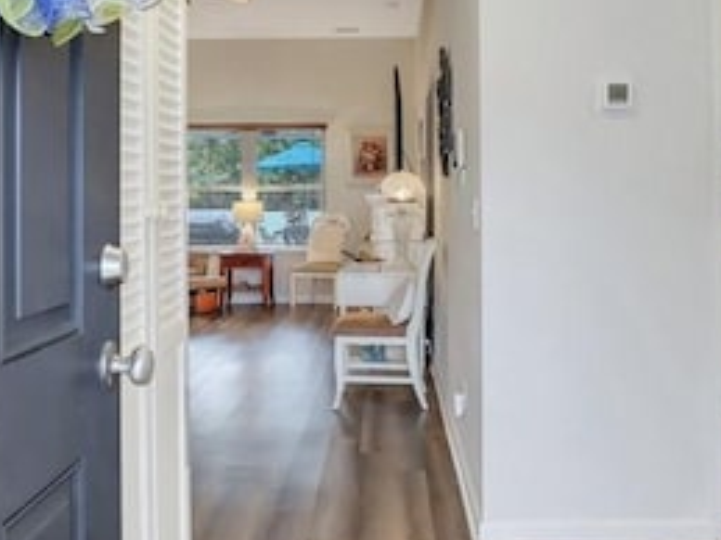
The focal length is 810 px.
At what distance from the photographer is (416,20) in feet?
23.2

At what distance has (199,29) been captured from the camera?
24.9 feet

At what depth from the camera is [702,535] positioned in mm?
2801

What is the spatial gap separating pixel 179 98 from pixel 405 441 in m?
2.38

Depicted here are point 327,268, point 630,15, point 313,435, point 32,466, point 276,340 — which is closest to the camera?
point 32,466

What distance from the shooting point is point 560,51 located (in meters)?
2.68

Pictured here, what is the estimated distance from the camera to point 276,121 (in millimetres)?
8709

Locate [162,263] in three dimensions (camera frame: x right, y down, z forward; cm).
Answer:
(-48, -2, 198)

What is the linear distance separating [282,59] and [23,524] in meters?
8.12

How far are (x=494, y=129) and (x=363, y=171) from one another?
5.97 metres

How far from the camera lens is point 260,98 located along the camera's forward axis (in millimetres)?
8659

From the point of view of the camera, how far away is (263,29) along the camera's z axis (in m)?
7.45

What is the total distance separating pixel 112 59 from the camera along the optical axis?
1.17m

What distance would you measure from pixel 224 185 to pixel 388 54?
2.35 metres

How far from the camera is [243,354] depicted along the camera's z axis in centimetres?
609

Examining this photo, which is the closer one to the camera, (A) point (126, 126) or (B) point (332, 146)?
(A) point (126, 126)

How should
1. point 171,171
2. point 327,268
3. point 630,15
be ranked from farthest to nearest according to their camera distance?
point 327,268 → point 630,15 → point 171,171

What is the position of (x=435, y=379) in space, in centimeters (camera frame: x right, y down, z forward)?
(45, 63, 491)

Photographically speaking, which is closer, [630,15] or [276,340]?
[630,15]

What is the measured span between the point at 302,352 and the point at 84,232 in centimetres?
515

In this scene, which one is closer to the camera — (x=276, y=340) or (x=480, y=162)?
(x=480, y=162)

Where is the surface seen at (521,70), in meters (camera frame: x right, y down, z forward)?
(0.55, -0.68, 2.70)

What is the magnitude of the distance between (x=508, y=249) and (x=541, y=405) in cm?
53
